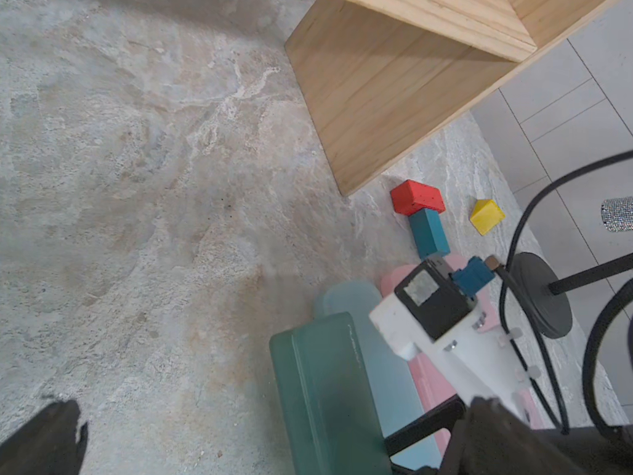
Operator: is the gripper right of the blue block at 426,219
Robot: no
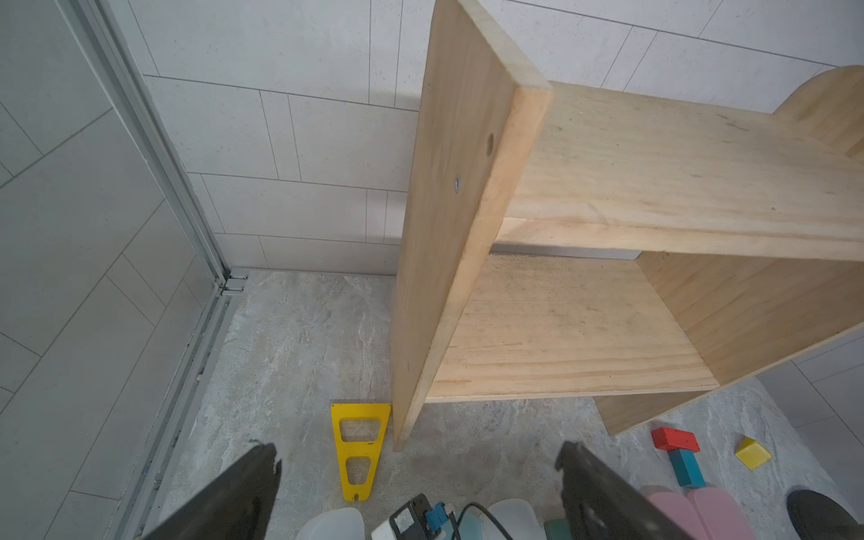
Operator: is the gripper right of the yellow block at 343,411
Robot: yes
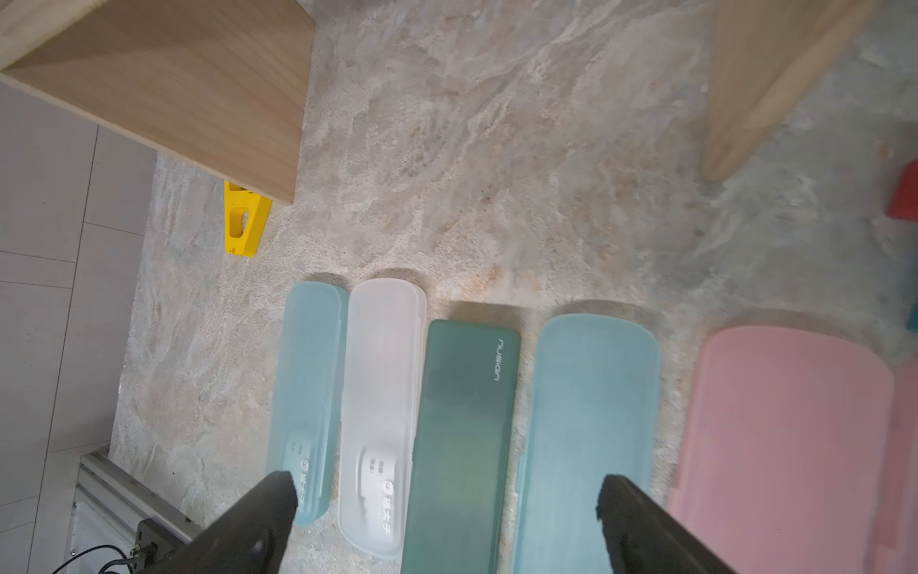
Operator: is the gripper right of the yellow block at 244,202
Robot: yes
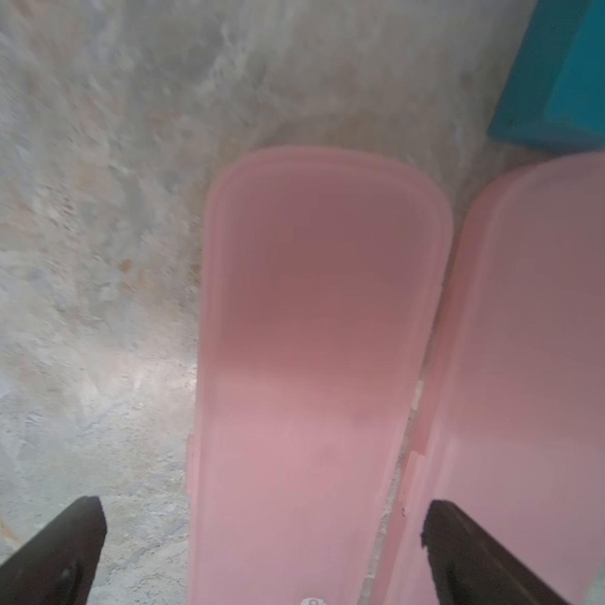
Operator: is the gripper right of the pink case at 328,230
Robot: no
